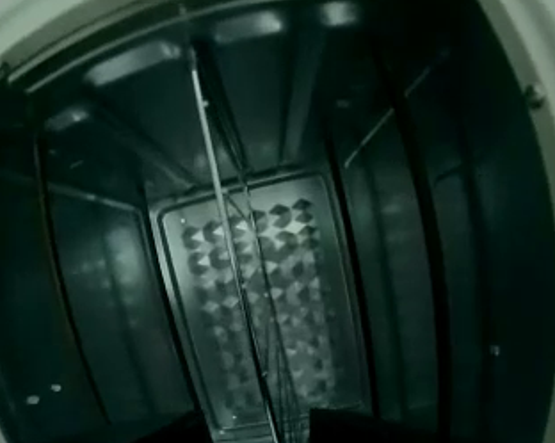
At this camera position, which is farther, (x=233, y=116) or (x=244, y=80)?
(x=233, y=116)

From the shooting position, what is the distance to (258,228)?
295 millimetres

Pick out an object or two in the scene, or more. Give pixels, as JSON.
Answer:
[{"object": "wire rack", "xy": [253, 331]}]

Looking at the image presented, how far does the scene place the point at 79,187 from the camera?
17.6 centimetres

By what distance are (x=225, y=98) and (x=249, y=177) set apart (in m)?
0.153

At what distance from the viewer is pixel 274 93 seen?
151 millimetres

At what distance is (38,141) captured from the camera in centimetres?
11.0

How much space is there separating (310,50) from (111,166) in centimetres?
14.5

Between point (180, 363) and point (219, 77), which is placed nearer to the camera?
point (219, 77)

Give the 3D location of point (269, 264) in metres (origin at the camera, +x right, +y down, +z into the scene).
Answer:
(-0.008, 0.046, 0.291)

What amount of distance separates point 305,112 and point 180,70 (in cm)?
9.5

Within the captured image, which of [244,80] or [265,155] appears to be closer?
[244,80]

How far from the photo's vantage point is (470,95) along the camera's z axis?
3.74 inches

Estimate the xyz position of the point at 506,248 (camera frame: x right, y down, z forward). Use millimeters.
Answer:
(88, 6, 88)

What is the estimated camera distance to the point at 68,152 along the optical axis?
132mm

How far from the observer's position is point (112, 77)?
0.096 m

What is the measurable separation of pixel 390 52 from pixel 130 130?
13.9cm

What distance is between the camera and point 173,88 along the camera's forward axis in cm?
11.9
